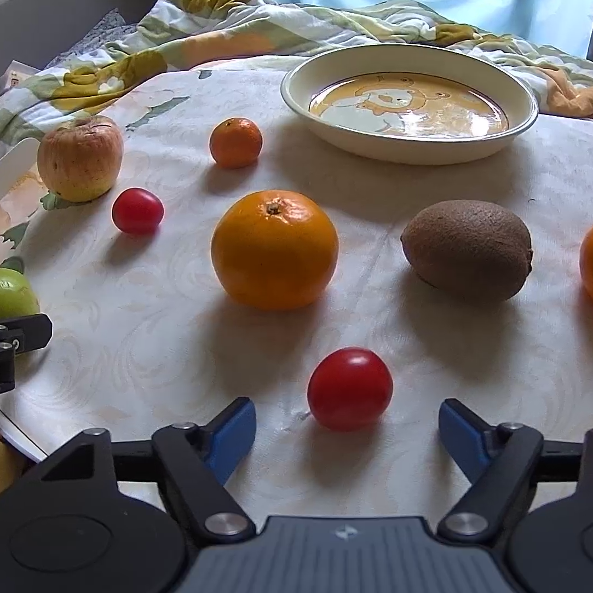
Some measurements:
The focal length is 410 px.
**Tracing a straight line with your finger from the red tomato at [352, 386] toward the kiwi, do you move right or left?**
right

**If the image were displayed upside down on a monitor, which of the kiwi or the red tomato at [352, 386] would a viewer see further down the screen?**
the kiwi

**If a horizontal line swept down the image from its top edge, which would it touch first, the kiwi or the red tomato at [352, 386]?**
the kiwi

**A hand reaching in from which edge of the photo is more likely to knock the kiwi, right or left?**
right

